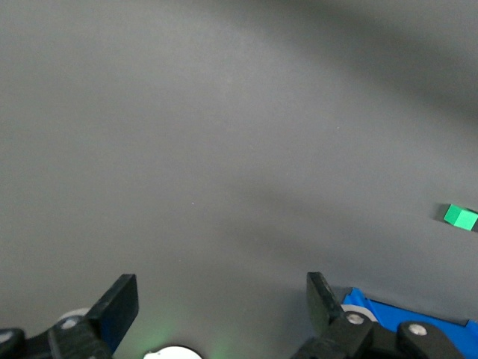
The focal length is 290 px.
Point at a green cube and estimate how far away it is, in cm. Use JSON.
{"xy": [460, 217], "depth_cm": 57.7}
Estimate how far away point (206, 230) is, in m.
0.646
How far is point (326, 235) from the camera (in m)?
0.627
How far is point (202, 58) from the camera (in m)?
0.562
